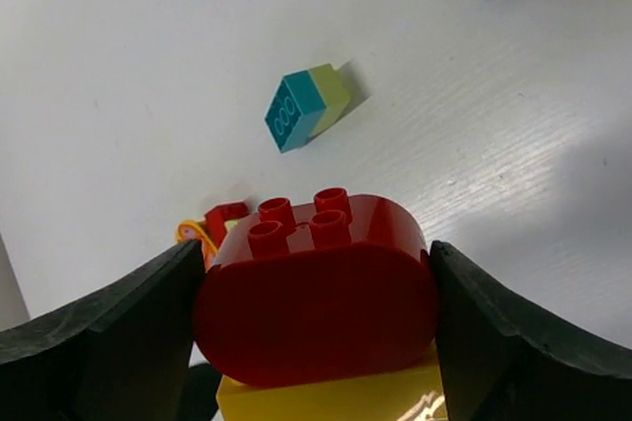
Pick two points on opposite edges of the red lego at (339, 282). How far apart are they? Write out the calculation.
Physical size ≈ 5.6 cm
Edges: (196, 303), (428, 270)
Apparent size = √((428 - 196)² + (303 - 270)²) = 234 px
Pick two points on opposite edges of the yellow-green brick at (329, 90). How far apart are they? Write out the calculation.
Physical size ≈ 4.4 cm
Edges: (329, 64), (330, 125)
Apparent size = √((330 - 329)² + (125 - 64)²) = 61 px
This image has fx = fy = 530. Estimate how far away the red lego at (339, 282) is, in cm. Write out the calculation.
Distance from the camera = focal length · physical size / apparent size = 530 · 5.6 / 234 = 12.7 cm
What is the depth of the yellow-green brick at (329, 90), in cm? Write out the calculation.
Distance from the camera = focal length · physical size / apparent size = 530 · 4.4 / 61 = 38.2 cm
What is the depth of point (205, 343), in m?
0.13
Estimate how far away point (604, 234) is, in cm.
30.5
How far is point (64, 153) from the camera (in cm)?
61.2
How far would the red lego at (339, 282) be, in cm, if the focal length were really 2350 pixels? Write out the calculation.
Distance from the camera = focal length · physical size / apparent size = 2350 · 5.6 / 234 = 56.2 cm
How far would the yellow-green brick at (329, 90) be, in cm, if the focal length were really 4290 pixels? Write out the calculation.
Distance from the camera = focal length · physical size / apparent size = 4290 · 4.4 / 61 = 309.4 cm
